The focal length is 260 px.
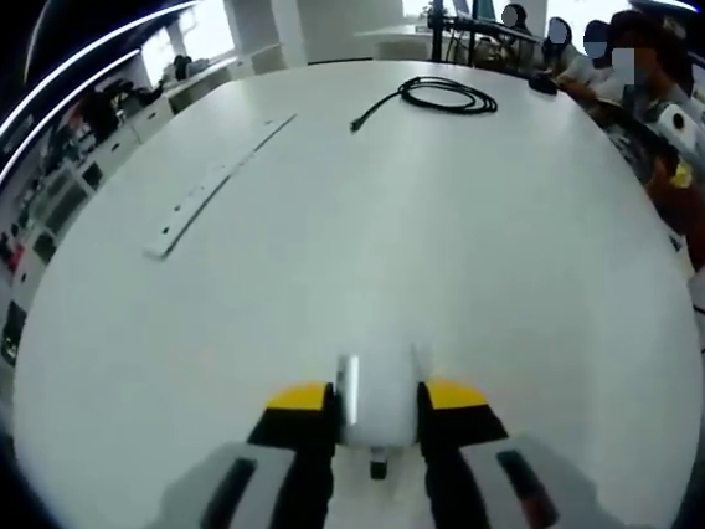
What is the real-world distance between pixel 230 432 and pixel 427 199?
222 millimetres

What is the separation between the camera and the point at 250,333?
15.7cm

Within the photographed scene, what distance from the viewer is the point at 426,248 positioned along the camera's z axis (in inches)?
6.92

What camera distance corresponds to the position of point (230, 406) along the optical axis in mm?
129

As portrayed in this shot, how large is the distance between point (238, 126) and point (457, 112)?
1.170 ft

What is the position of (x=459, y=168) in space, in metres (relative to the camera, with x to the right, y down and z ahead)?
(0.102, -0.093, 0.226)

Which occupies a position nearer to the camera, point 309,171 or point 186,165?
point 309,171

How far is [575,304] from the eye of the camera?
0.428 feet

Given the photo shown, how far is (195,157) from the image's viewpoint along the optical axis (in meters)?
0.342

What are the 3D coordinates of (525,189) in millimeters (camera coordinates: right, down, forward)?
(161, -71, 200)

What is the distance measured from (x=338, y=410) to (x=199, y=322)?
0.429 feet

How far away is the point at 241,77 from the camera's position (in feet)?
6.936

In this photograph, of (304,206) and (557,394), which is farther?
(304,206)

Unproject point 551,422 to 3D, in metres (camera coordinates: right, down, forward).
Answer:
(0.109, 0.090, 0.094)

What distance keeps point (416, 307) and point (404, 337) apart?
2.0cm

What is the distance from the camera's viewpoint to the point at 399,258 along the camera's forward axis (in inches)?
6.86

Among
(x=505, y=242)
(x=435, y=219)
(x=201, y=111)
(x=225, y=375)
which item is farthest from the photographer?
(x=201, y=111)

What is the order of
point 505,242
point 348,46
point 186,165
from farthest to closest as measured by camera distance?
point 348,46, point 186,165, point 505,242

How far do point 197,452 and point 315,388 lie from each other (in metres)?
0.109

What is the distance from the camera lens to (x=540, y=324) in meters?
0.130

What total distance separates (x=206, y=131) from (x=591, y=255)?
0.615m

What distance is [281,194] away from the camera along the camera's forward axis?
235 millimetres
